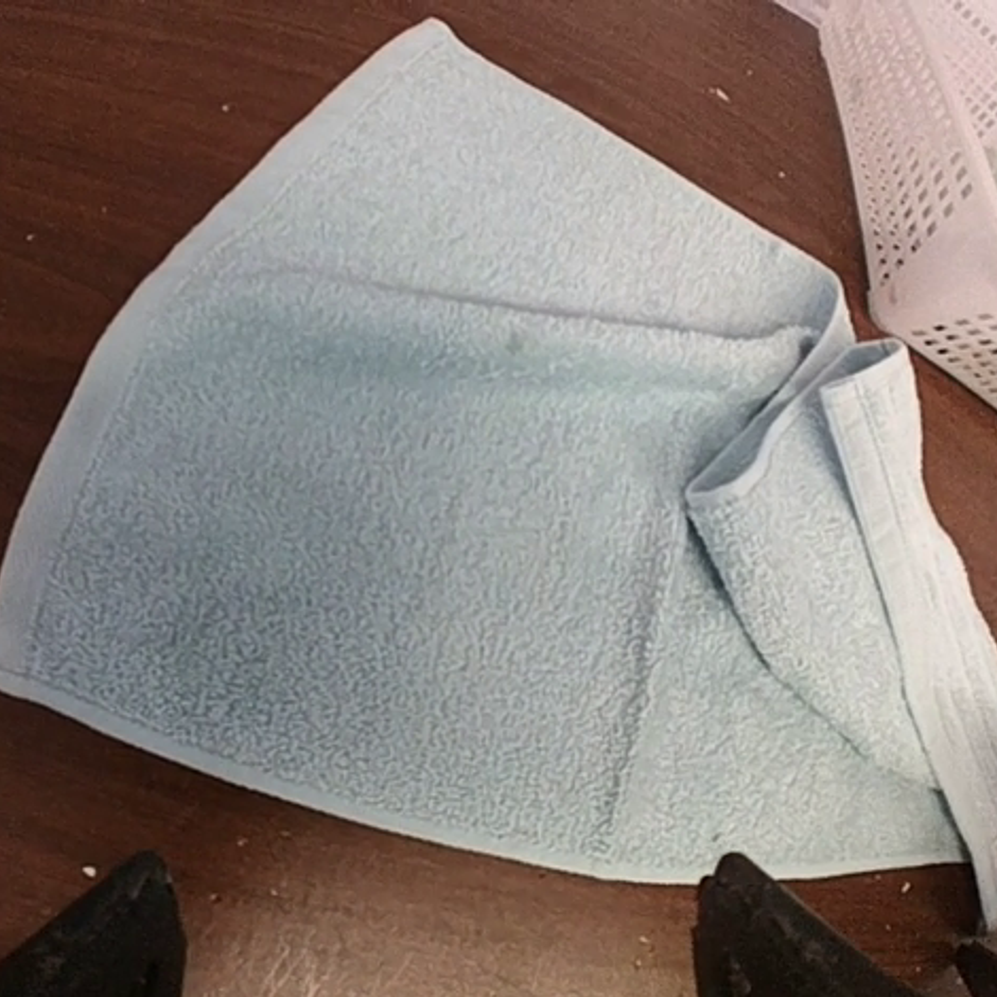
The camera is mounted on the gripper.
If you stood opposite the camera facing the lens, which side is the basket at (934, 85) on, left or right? left
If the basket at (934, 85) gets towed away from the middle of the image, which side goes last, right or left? left
